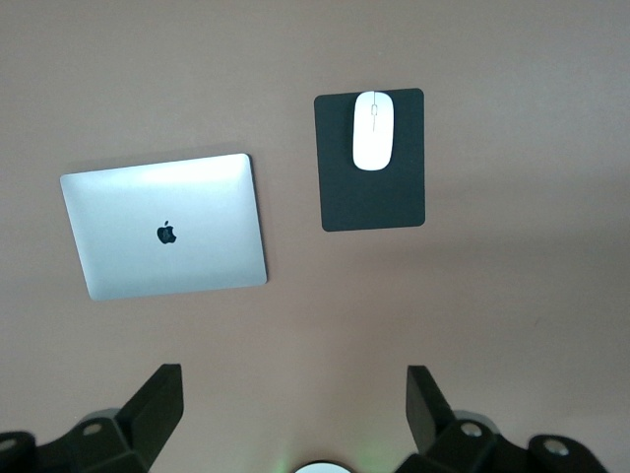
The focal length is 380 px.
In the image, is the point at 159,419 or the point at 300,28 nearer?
the point at 159,419

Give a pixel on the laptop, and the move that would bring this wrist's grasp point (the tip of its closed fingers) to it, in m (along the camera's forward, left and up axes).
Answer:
(163, 227), offset (0.449, 0.238, 0.084)

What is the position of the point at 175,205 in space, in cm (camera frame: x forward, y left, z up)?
(60.5, 22.6, 5.6)

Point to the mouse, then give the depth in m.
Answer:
(373, 130), 0.555 m

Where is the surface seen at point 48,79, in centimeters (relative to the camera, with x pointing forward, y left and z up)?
(57.3, 40.8, 24.5)

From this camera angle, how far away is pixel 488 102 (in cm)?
57.0

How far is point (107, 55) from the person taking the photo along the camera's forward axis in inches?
22.21

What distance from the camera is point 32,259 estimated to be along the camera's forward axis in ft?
2.089

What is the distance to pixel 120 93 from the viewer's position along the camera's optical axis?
0.576m

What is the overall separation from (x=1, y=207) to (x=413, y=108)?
67.9cm

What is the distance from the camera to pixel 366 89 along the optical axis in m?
0.569

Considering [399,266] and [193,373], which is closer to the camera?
[399,266]

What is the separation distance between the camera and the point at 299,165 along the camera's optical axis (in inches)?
23.44

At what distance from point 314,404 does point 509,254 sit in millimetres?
427

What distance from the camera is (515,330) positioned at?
0.651 meters

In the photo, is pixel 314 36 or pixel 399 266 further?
pixel 399 266

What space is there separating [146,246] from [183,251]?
6.2 cm

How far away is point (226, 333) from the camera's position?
2.169ft

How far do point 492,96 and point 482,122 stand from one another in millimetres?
40
